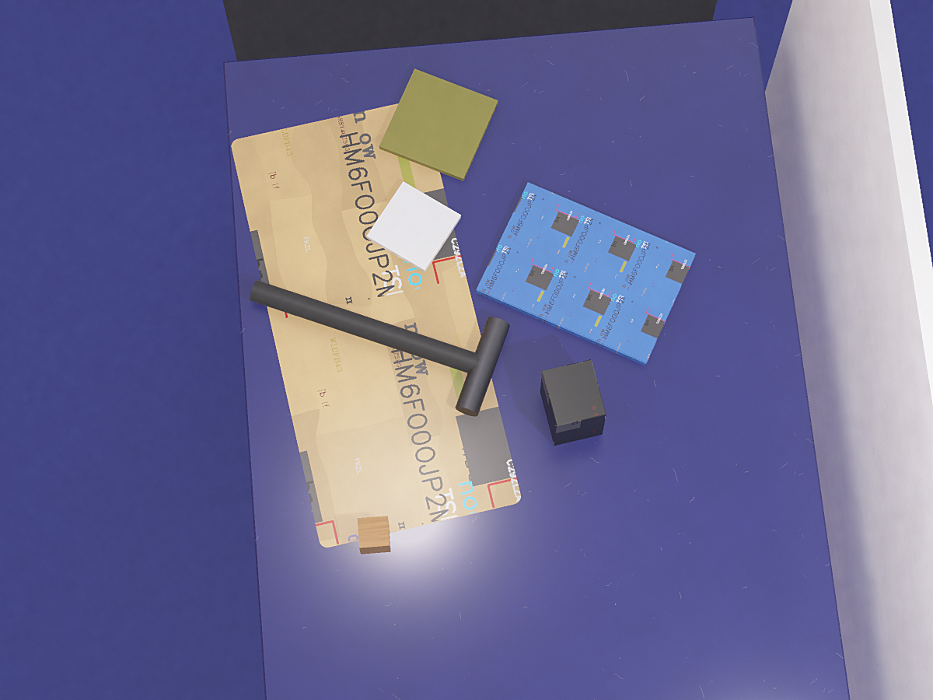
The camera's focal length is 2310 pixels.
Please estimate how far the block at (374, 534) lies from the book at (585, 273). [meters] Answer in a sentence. That's roughly 0.39 meters.
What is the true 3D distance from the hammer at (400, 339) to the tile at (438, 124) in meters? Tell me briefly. roughly 0.27 meters
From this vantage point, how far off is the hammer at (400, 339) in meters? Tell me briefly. Roughly 2.57 meters from the viewpoint.
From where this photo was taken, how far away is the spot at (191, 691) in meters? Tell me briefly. 3.32 meters.
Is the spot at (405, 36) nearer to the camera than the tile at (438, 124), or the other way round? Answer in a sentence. Pretty sure it's the tile at (438, 124).
